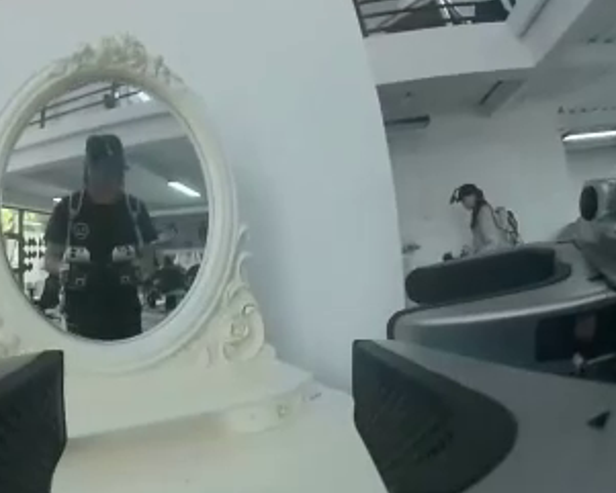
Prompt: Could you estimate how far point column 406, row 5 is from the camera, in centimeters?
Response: Close to 270 centimeters.

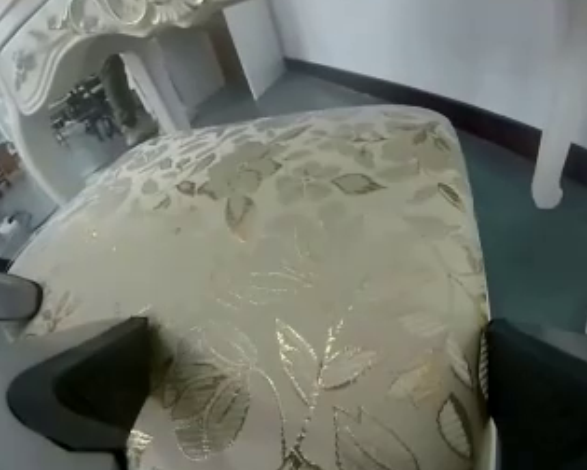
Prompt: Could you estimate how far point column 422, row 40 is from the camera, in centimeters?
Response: Close to 76 centimeters.

